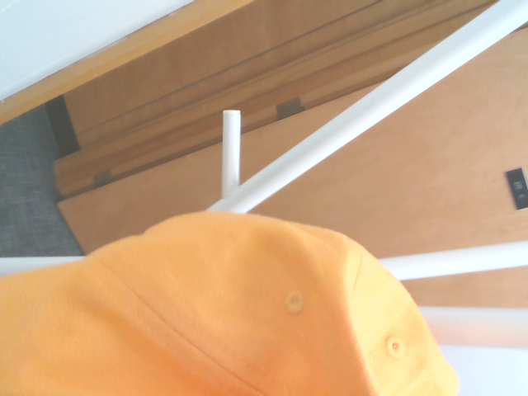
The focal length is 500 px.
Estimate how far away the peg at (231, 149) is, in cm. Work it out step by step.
Physical span ≈ 5.9 cm
Opposite edges: (230, 196), (232, 110)
Apparent span = sqrt((232 - 230)^2 + (196 - 110)^2) = 86 px
Depth = focal length * physical span / apparent span = 500 * 5.9 / 86 = 34.3 cm
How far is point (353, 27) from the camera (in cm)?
145.1
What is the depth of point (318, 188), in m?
1.494
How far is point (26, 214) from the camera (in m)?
1.576
